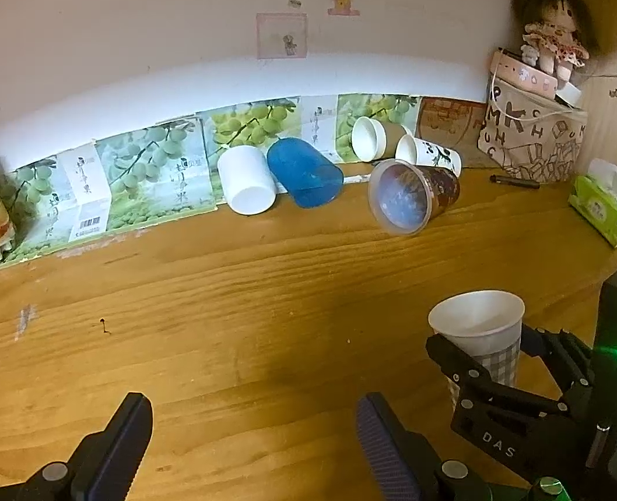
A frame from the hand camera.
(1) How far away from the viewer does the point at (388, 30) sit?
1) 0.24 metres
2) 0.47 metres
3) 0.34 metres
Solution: 2
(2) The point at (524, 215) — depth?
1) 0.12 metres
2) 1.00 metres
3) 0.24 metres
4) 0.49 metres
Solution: 4
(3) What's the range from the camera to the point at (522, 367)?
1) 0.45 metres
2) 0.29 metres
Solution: 2
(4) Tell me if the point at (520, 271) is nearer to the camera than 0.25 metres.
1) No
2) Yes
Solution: 1
